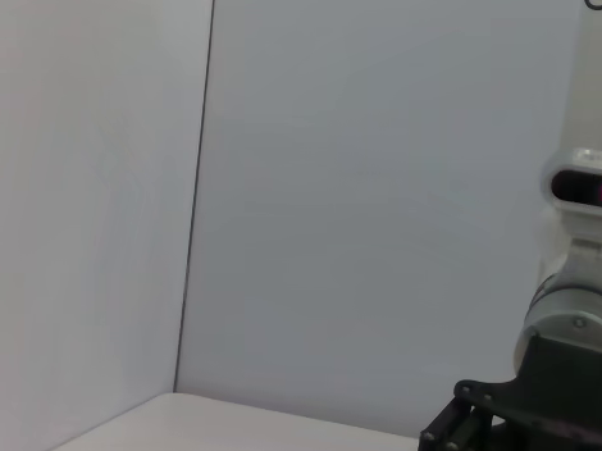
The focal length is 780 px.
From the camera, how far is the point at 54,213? ~63.3 centimetres
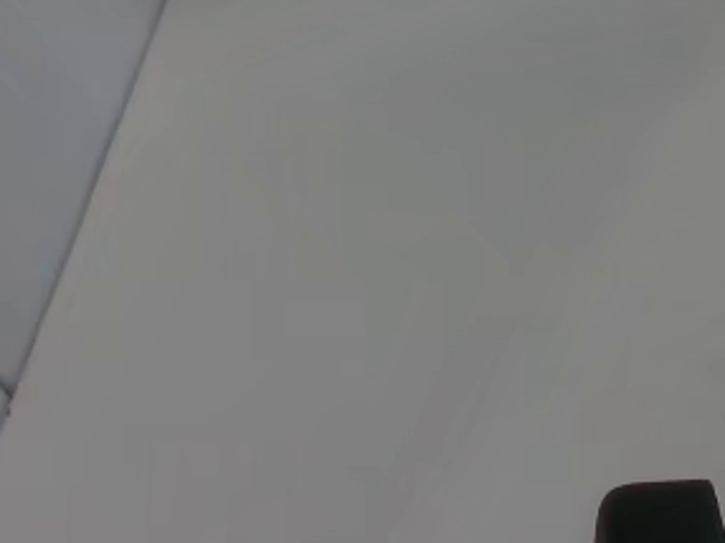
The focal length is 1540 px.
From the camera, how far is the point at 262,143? ~52.0 centimetres
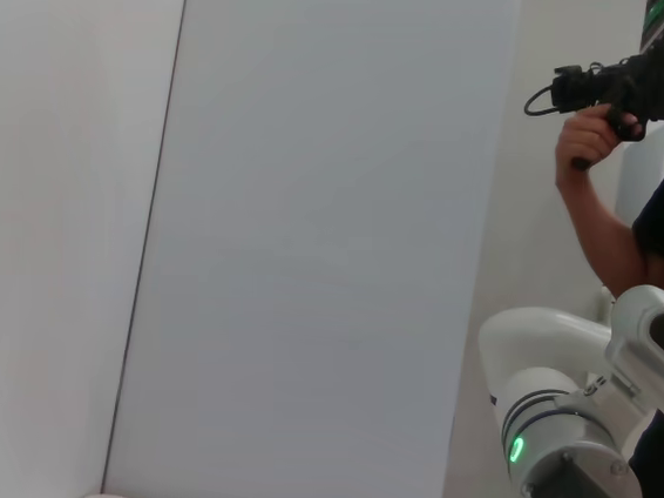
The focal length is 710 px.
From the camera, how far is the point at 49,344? ~68.2 centimetres
